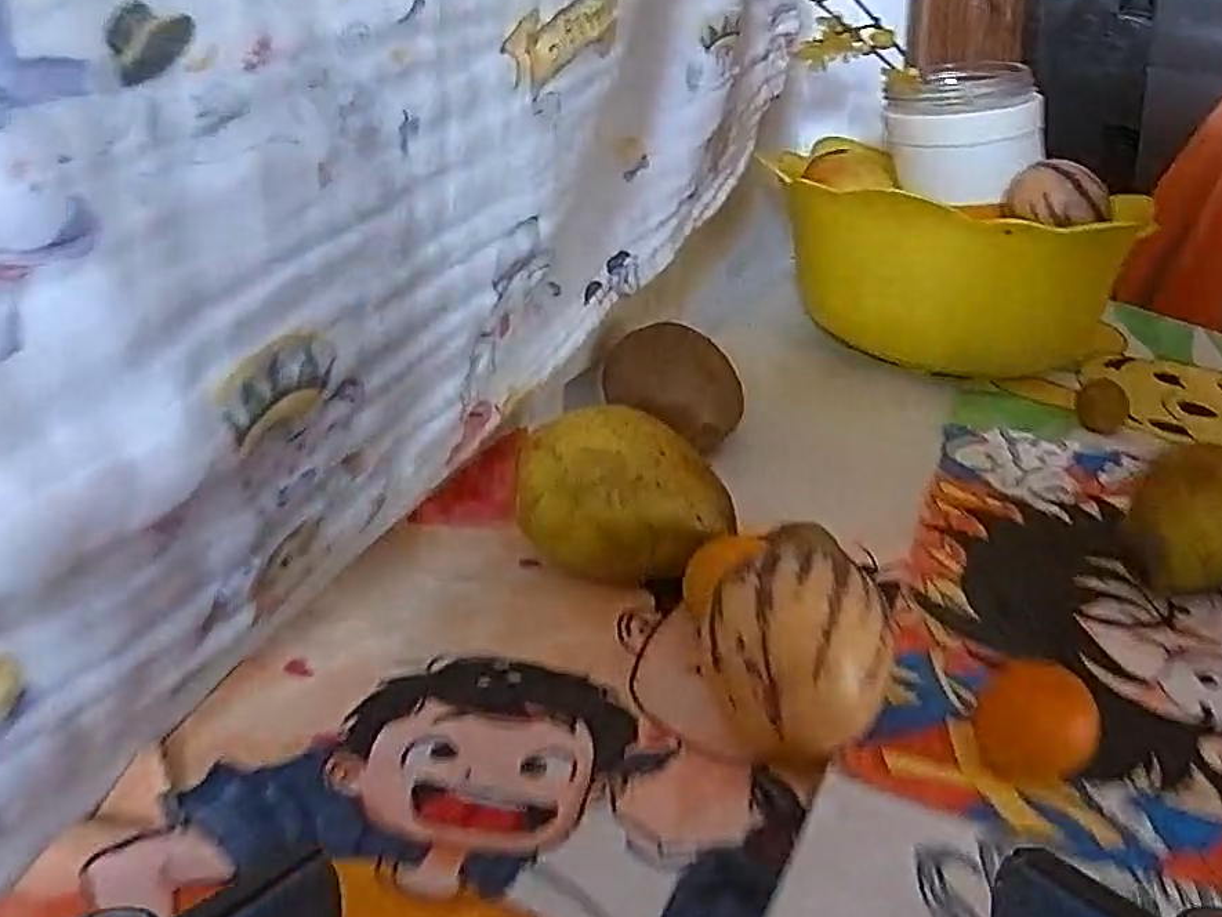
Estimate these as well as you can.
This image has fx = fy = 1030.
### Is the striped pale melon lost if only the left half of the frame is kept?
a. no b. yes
b.

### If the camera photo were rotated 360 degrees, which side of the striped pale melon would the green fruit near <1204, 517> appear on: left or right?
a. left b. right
b.

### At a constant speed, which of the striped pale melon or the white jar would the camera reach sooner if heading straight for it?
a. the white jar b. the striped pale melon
b.

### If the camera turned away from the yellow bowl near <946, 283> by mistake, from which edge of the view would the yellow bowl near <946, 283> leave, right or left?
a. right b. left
a.

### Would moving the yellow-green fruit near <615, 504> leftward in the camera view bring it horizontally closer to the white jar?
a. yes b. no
b.

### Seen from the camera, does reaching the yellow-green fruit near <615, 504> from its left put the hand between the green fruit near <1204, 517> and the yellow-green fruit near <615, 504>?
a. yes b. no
b.

